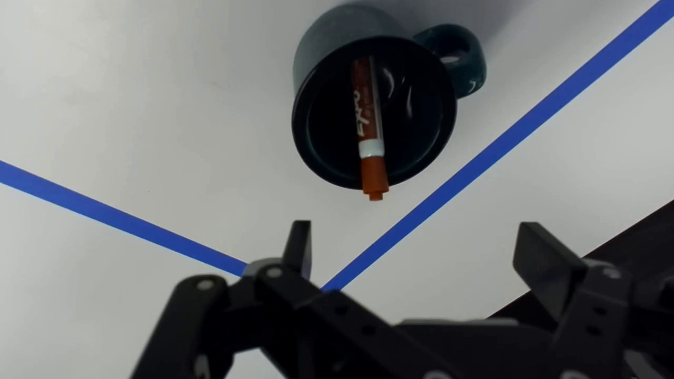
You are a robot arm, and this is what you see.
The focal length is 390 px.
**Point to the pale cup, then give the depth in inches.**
I don't see the pale cup anywhere in the frame.

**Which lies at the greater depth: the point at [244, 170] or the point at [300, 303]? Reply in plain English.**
For the point at [244, 170] versus the point at [300, 303], the deeper object is the point at [244, 170].

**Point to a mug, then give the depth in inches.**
[326, 37], 9.2 inches

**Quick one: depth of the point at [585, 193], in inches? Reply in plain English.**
From the lens, the point at [585, 193] is about 17.4 inches away.

